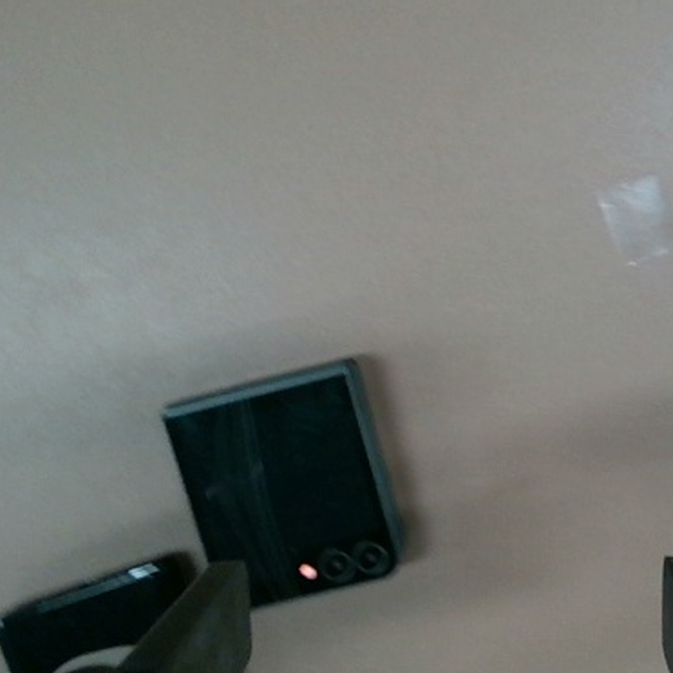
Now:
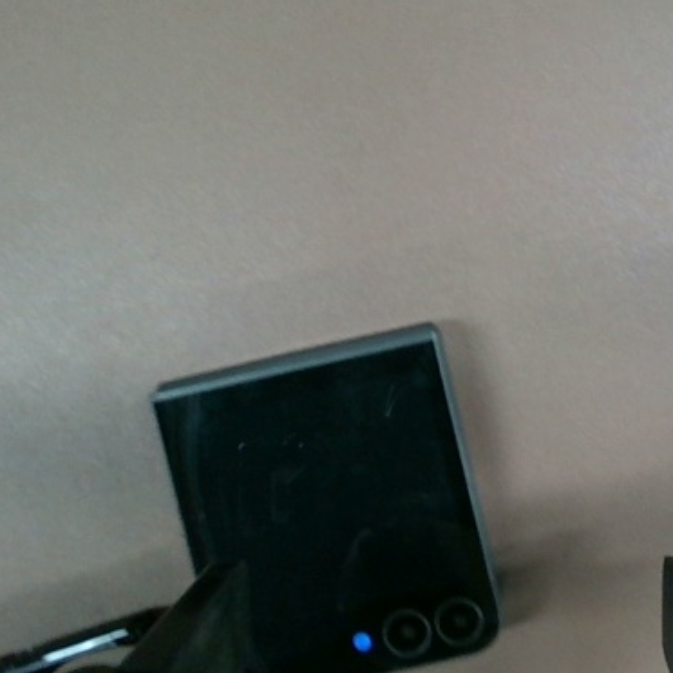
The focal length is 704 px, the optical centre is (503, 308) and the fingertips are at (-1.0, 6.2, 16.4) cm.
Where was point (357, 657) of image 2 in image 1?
[305, 581]
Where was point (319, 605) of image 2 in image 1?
[278, 548]
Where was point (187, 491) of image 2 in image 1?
[190, 477]
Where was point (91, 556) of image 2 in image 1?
[128, 516]
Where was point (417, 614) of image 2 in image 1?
[341, 553]
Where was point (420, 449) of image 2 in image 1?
[339, 445]
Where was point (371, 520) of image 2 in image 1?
[308, 492]
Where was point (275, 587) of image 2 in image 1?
[249, 536]
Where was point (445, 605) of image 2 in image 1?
[360, 547]
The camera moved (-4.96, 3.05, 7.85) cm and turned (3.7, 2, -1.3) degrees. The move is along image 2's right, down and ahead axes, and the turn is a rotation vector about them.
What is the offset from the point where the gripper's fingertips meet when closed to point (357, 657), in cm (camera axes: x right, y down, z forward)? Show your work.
Match in image 1: (305, 581)
Lens distortion: small
With the camera's turn undone = (305, 581) rotated by (-3.7, -2, 1.3) degrees = (265, 633)
Parallax in x = 265 − 357 = -92 px
Pixels from centre = 265 − 503 = -238 px
Depth = (focal length × move right − pixels from centre × move ahead) ÷ parallax = (704 × (-4.96) − (-238) × 7.85) ÷ (-92) = (-3491.84 − (-1868.3)) ÷ (-92) = -1623.54 ÷ (-92) = 17.6 cm
Right of the camera = (x − centre x) × depth ÷ focal length = (357 − 503) × 17.6 ÷ 704 = -3.7 cm
Down from the camera = (y − centre y) × depth ÷ focal length = (657 − 308) × 17.6 ÷ 704 = 8.7 cm
From the fingertips = (right, down, depth) − fingertips = (-3.7, 8.7, 17.6) − (-1.0, 6.2, 16.4) = (-2.7, 2.5, 1.2) cm
Between the fingers? no
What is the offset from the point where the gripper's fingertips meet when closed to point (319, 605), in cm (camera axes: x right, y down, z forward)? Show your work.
Match in image 1: (278, 548)
Lens distortion: small
With the camera's turn undone = (278, 548) rotated by (-3.7, -2, 1.3) degrees = (239, 598)
Parallax in x = 239 − 319 = -80 px
Pixels from centre = 239 − 503 = -264 px
Depth = (focal length × move right − pixels from centre × move ahead) ÷ parallax = (704 × (-4.96) − (-264) × 7.85) ÷ (-80) = (-3491.84 − (-2072.4)) ÷ (-80) = -1419.44 ÷ (-80) = 17.7 cm
Right of the camera = (x − centre x) × depth ÷ focal length = (319 − 503) × 17.7 ÷ 704 = -4.6 cm
Down from the camera = (y − centre y) × depth ÷ focal length = (605 − 308) × 17.7 ÷ 704 = 7.5 cm
From the fingertips = (right, down, depth) − fingertips = (-4.6, 7.5, 17.7) − (-1.0, 6.2, 16.4) = (-3.6, 1.3, 1.3) cm
Between the fingers? maybe
